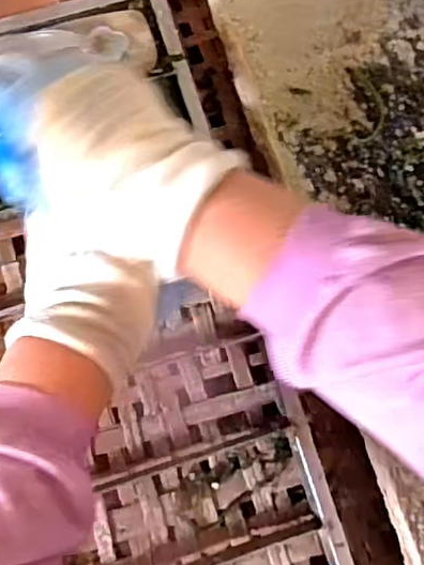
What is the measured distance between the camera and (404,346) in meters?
0.265

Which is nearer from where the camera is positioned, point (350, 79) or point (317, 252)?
point (317, 252)

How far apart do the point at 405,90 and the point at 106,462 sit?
13.23 inches

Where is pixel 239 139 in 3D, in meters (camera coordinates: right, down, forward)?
(0.019, -0.106, 0.460)

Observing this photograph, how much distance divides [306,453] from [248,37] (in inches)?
11.12

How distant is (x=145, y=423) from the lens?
0.434m

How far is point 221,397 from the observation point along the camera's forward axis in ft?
1.457

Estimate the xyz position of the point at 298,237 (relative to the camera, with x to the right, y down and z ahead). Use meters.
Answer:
(0.036, -0.021, 0.279)

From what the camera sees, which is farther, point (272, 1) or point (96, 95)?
point (272, 1)

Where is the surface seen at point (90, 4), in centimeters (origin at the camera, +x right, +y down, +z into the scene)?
(-8.6, -19.8, 42.6)

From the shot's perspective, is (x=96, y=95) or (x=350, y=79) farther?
(x=350, y=79)

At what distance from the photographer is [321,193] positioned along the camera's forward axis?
17.27 inches

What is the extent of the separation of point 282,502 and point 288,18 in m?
0.336

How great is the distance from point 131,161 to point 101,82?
0.051m

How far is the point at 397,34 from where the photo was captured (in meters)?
0.474

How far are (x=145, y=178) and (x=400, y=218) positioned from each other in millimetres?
226

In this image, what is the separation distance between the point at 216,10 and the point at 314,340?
0.901 ft

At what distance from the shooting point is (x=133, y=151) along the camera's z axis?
0.956 feet

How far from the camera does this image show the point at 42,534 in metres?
0.279

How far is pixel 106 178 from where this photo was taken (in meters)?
0.288

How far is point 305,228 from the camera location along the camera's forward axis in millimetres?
283
